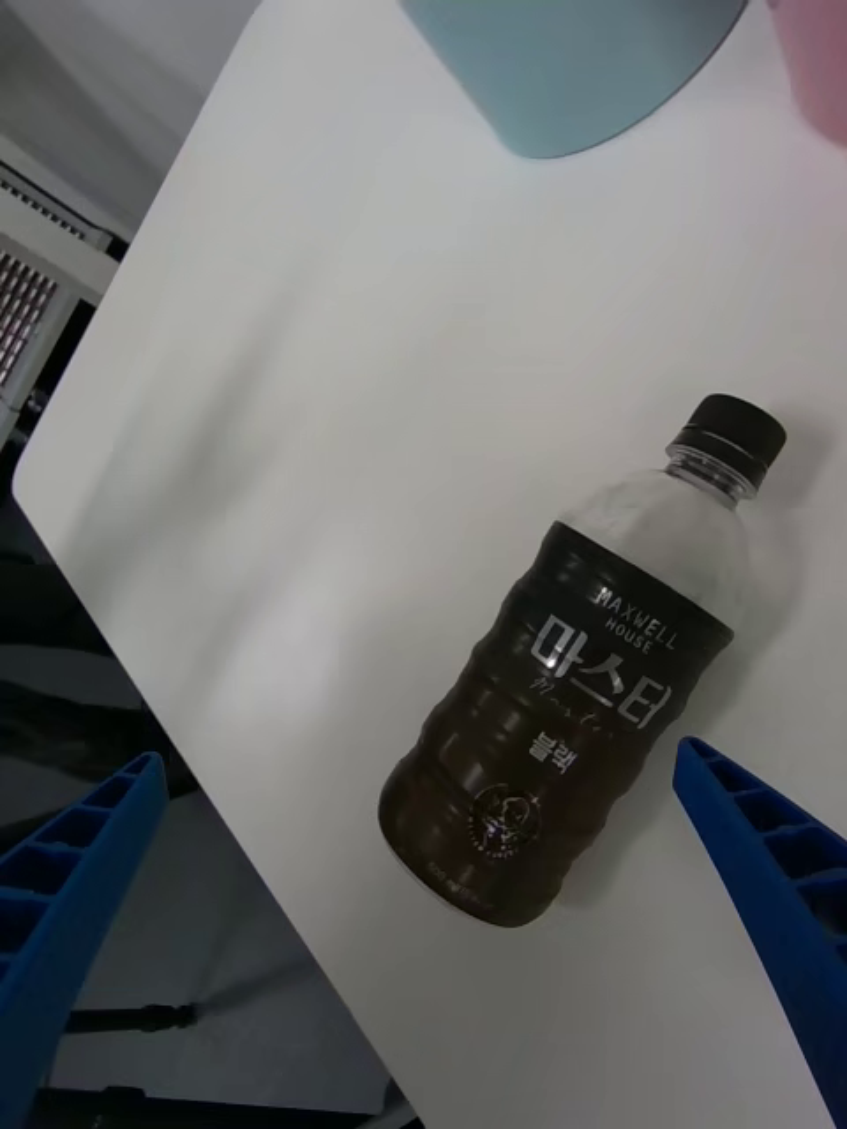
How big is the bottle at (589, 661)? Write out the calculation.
Physical span ≈ 18.1 cm
Edges: (436, 891), (758, 408)
Span in pixels = sqrt((758 - 436)^2 + (891 - 408)^2) = 580 px
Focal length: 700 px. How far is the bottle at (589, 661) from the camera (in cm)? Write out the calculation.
Depth = focal length * physical span / span in pixels = 700 * 18.1 / 580 = 21.8 cm
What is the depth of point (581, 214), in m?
0.35
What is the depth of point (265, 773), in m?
0.37
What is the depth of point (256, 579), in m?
0.43
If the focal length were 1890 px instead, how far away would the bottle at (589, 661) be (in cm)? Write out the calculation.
Depth = focal length * physical span / span in pixels = 1890 * 18.1 / 580 = 59.0 cm
